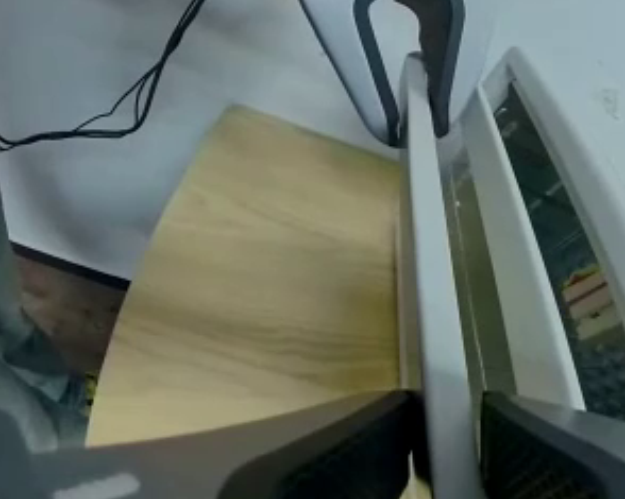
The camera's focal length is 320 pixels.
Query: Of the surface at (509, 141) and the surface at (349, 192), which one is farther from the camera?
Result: surface at (349, 192)
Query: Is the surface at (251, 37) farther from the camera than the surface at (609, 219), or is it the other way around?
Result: surface at (251, 37)
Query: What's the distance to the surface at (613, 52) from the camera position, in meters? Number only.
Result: 0.261
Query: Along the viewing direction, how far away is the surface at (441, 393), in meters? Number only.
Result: 0.098
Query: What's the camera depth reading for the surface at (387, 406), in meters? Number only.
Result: 0.096
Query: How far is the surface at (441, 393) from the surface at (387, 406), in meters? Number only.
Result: 0.019
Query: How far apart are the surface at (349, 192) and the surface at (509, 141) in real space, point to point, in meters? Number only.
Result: 0.227
